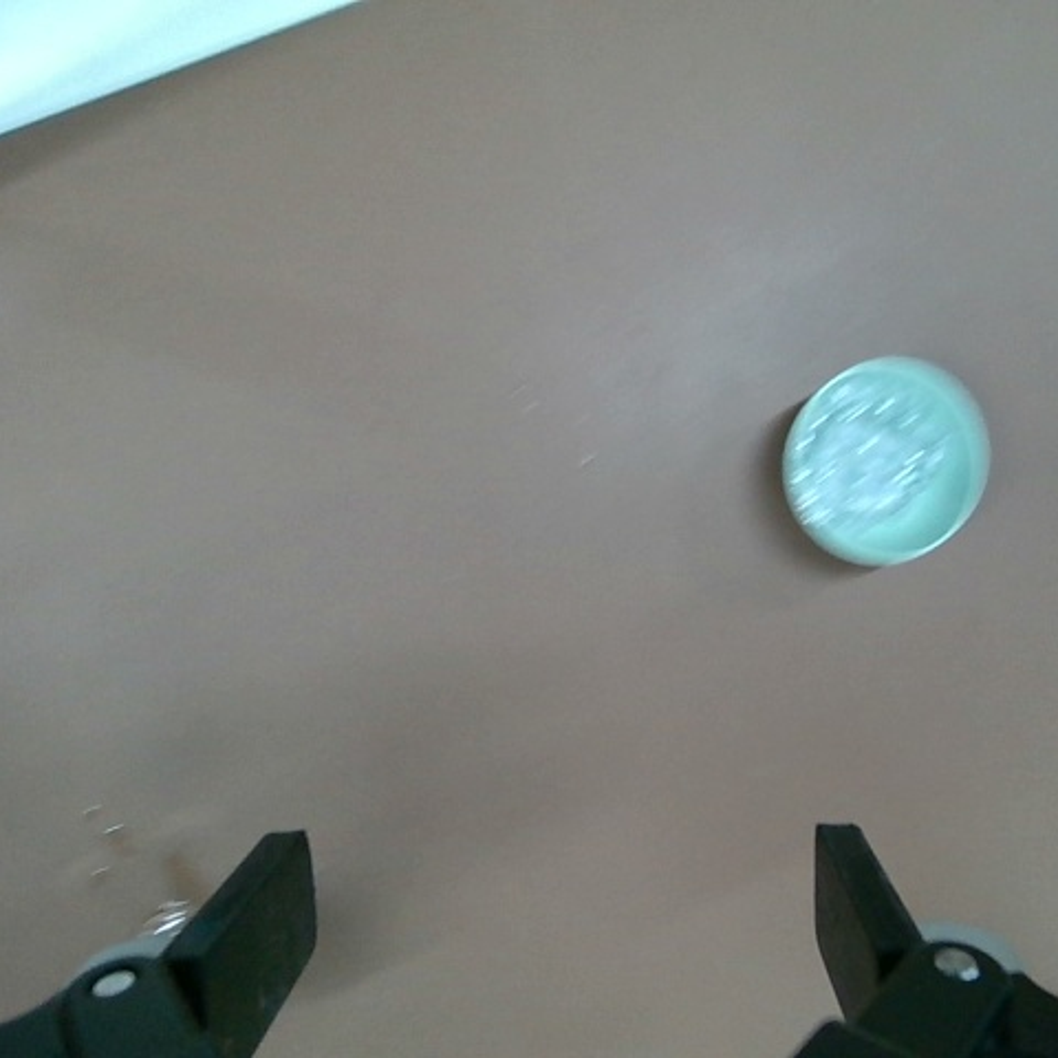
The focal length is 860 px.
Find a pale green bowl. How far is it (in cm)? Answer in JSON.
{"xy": [889, 441], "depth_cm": 59.7}
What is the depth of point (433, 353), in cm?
59.4
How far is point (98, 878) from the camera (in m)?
0.595
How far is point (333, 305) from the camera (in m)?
0.587
